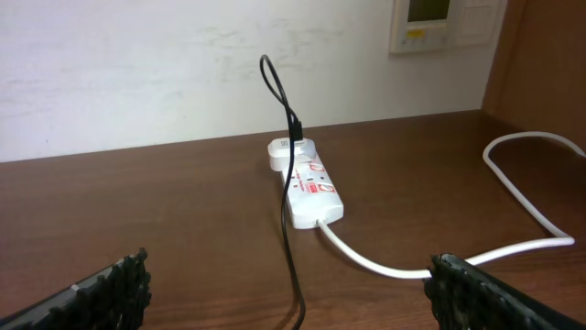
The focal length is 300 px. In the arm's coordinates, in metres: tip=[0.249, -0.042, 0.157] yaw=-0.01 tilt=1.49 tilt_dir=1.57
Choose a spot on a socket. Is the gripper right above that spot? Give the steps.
Socket: pixel (309, 188)
Going straight down, the gripper lands: below the image
Error right in the image ≈ 0.012 m
Error up in the image ≈ 0.260 m
Image right, in the arm's axes = (cos(yaw), sin(yaw)) = (cos(-0.01), sin(-0.01)) = (1.000, -0.010)
Image up, in the arm's axes = (-sin(yaw), cos(yaw)) = (0.010, 1.000)
Move = error right × image right + error up × image up = 0.012 × (1.000, -0.010) + 0.260 × (0.010, 1.000) = (0.015, 0.260) m
Target = tip + move = (0.249, -0.042) + (0.015, 0.260) = (0.264, 0.218) m
Distance to move = √(0.015² + 0.260²) = 0.260 m
Lined up (within 0.02 m)? 0.260 ≥ 0.02, so no
